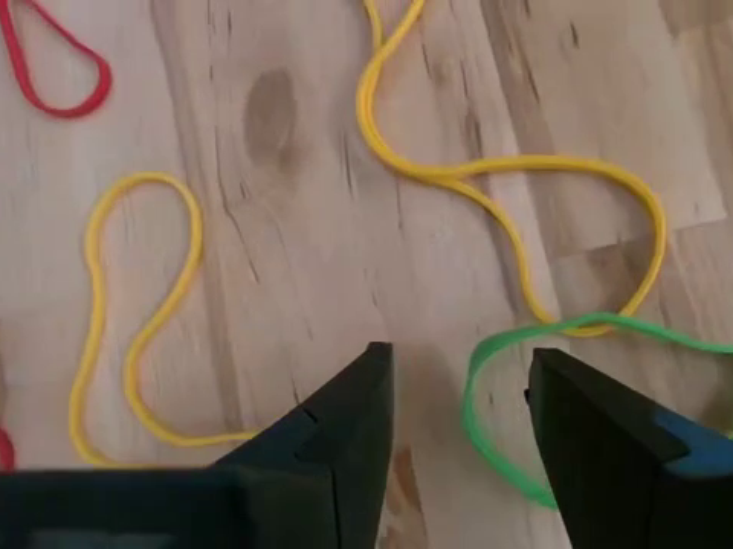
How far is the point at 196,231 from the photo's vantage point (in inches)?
5.76

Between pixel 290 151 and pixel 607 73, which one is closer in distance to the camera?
pixel 607 73

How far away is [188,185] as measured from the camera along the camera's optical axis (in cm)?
15.1

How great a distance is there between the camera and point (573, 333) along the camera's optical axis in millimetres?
115

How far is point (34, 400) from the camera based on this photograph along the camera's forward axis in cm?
15.6

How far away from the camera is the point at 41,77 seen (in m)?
0.17

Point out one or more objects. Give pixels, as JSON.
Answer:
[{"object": "green band", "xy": [660, 331]}]

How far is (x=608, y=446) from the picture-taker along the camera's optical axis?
0.217 feet

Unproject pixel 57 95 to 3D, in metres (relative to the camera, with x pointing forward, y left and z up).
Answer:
(0.168, 0.098, 0.057)

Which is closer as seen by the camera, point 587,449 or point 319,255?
point 587,449

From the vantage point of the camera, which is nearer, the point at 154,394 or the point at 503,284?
the point at 503,284

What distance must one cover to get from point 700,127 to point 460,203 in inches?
2.42

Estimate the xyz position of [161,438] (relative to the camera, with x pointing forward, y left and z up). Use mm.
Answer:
(143, 56, -45)

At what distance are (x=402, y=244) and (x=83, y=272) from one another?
97mm

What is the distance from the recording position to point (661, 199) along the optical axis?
0.372 ft

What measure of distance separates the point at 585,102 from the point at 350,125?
63mm

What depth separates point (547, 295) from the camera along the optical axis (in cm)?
11.8

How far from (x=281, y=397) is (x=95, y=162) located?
94 mm
